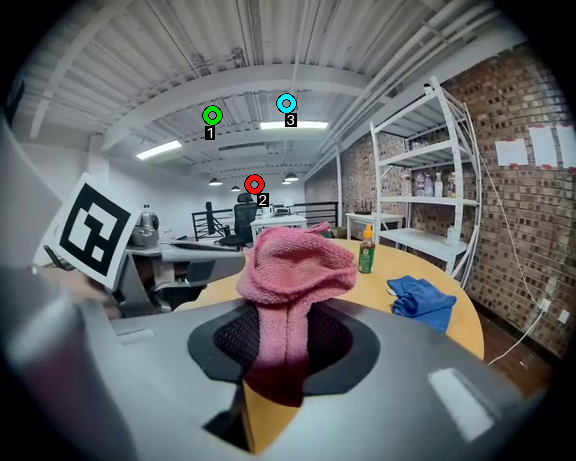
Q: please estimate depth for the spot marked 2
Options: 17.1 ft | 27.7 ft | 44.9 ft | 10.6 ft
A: 17.1 ft
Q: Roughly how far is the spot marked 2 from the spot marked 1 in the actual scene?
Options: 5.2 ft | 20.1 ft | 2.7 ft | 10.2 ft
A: 10.2 ft
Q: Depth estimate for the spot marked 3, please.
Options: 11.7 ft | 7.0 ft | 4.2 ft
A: 7.0 ft
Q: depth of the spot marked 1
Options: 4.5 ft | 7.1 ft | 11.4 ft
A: 7.1 ft
